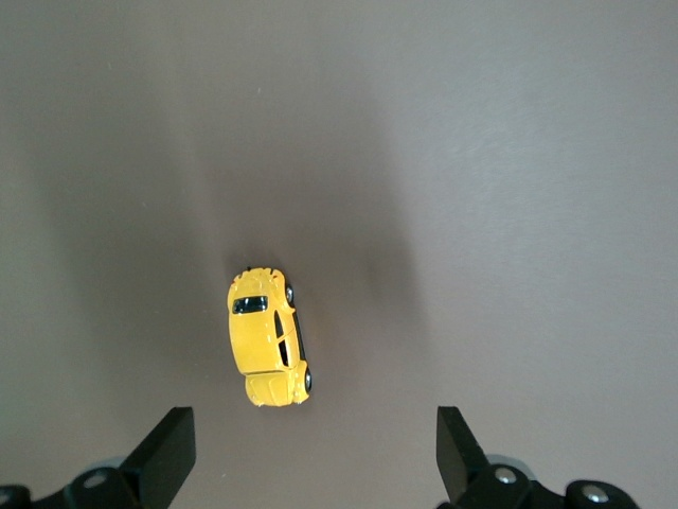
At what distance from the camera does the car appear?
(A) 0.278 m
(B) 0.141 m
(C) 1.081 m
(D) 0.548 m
(A)
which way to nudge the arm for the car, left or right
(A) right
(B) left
(B)
